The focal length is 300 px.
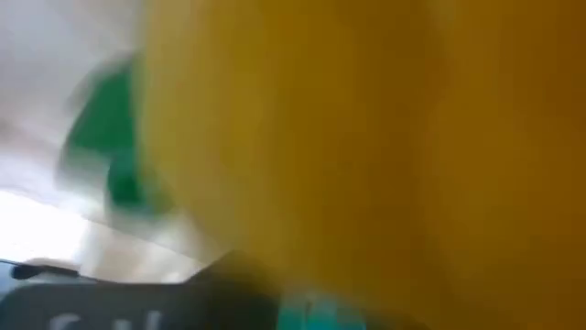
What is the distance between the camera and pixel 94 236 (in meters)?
0.170

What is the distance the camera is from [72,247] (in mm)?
192

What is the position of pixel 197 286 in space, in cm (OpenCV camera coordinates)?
(-1.1, 1.4, 3.5)

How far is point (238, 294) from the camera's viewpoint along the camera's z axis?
45 mm

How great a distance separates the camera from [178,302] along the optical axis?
0.113 ft

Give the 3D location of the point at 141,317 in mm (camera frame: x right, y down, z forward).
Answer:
(-18, 18, 35)

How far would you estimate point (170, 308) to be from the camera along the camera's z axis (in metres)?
0.035

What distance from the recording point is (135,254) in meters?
0.189

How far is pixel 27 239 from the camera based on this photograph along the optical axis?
7.23 inches

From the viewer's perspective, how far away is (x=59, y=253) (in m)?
0.207

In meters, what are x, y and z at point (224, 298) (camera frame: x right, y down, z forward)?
(-0.009, 0.017, 0.038)

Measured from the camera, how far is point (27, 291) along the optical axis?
0.111ft
